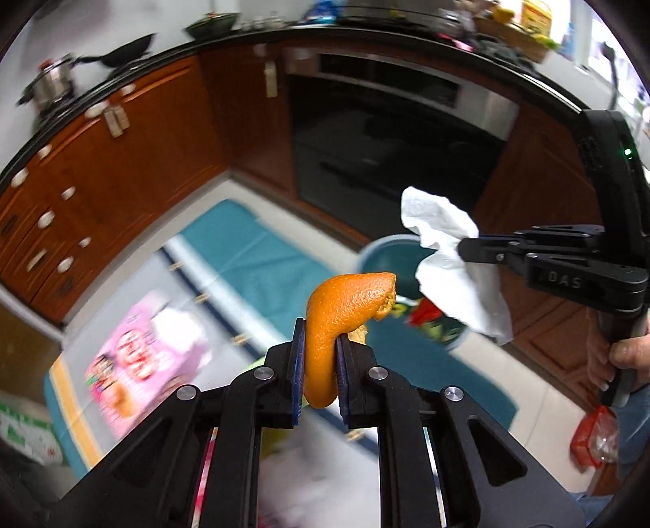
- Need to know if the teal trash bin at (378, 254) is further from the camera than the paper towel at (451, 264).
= yep
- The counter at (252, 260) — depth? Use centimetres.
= 36.3
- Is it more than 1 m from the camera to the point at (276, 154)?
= nope
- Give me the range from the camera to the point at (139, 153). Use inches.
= 29.5
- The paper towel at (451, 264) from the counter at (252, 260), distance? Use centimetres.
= 27.8
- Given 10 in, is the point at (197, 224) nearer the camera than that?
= nope
